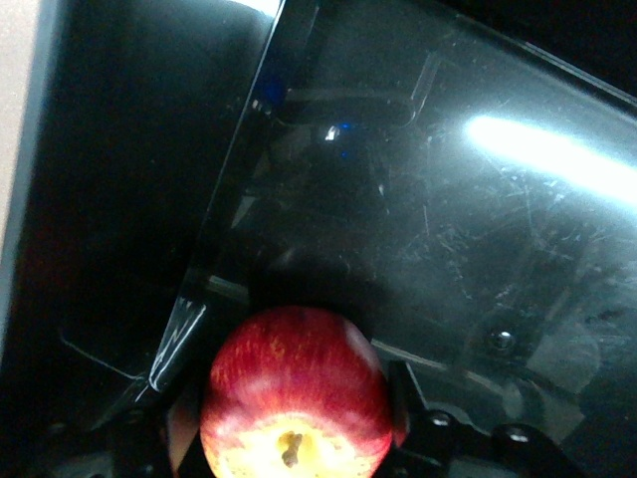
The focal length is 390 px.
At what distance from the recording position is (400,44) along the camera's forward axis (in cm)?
14.3

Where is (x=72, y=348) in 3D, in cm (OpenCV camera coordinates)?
(-7.1, 3.0, 10.9)

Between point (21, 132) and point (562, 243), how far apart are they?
0.182 meters

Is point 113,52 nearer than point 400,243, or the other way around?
point 113,52

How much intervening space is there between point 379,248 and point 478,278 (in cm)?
4.6

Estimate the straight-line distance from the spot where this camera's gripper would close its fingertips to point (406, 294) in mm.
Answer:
64

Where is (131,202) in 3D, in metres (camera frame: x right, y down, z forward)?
(-0.051, -0.011, 0.104)

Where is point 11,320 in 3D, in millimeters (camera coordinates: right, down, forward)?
(-63, 16, 78)

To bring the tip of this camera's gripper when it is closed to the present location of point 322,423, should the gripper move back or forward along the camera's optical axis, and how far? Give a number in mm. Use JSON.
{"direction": "back", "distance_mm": 42}

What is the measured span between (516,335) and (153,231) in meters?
0.161

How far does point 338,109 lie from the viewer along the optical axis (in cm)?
15.2

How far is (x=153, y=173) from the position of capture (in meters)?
0.108

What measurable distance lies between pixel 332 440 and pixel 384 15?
149mm

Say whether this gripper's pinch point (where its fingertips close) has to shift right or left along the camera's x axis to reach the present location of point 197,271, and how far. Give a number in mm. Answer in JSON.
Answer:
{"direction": "left", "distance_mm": 48}

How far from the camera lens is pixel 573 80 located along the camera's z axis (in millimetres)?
142

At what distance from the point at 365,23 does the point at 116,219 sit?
111mm

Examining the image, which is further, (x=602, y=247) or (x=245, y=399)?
(x=602, y=247)

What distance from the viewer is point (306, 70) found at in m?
0.149

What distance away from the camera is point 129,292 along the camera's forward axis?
0.131 metres

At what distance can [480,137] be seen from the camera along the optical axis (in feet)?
0.496

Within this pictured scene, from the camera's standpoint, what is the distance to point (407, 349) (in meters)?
0.185

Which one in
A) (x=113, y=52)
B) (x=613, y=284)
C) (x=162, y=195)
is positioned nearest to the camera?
(x=113, y=52)

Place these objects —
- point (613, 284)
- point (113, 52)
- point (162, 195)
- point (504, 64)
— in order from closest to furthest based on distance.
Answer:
point (113, 52), point (162, 195), point (504, 64), point (613, 284)

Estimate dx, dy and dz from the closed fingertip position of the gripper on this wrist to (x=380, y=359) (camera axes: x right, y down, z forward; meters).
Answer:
(0.039, -0.005, 0.024)

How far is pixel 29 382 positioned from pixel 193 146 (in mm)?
80

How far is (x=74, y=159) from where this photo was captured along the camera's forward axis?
7.4 cm

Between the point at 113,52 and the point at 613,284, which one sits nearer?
the point at 113,52
